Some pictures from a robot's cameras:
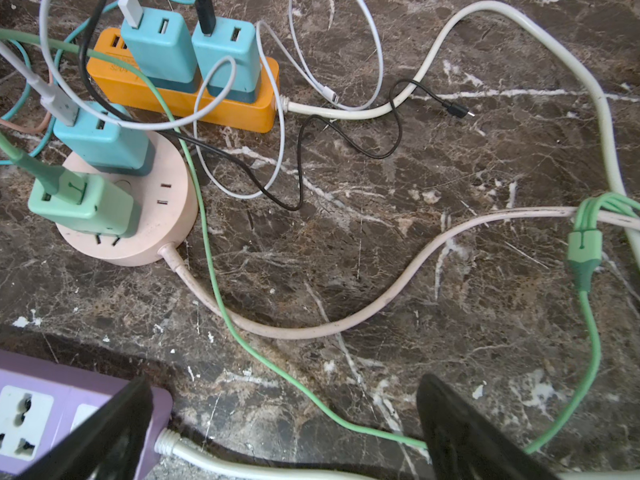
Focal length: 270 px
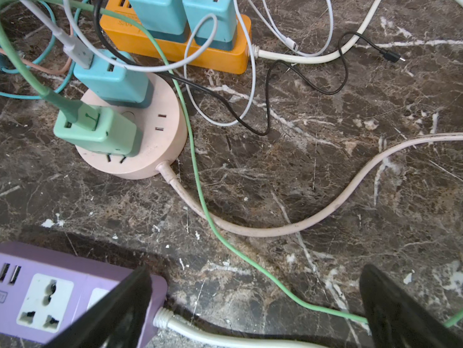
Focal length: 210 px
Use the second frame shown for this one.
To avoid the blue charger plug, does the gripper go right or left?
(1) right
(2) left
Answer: (1) right
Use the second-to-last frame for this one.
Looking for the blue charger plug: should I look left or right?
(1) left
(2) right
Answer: (1) left
